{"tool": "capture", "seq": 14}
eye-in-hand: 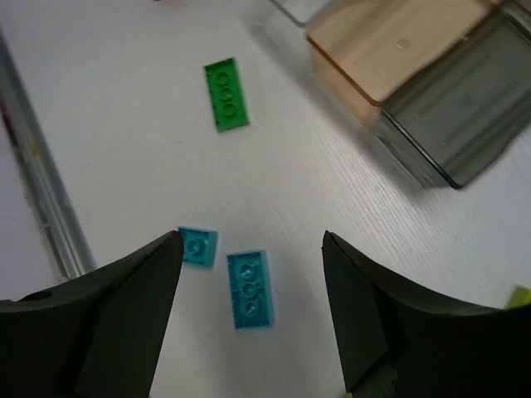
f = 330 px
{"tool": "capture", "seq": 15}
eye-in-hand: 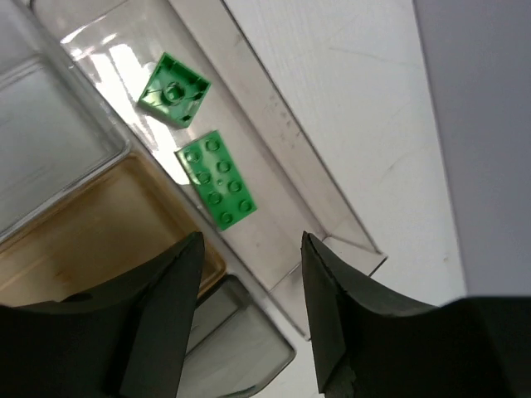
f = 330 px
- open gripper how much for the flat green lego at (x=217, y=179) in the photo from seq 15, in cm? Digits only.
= 3.2
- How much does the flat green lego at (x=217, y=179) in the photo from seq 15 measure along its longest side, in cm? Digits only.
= 6.2
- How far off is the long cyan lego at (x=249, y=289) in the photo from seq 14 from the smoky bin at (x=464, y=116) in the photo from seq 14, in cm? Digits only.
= 23.4
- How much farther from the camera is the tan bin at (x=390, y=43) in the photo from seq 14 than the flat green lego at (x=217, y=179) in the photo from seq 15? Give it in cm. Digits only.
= 7.0
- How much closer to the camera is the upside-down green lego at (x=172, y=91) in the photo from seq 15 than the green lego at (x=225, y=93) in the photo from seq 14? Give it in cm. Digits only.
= 11.8
